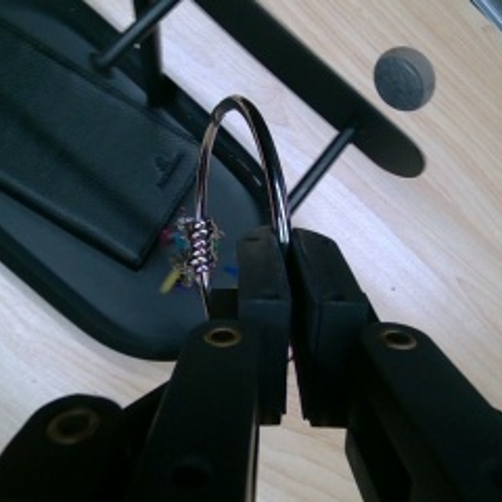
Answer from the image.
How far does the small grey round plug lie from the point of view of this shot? Around 343mm
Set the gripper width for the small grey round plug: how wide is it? Around 47mm
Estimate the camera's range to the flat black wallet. Around 304mm
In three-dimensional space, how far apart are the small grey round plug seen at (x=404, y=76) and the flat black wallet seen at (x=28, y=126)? Around 273mm
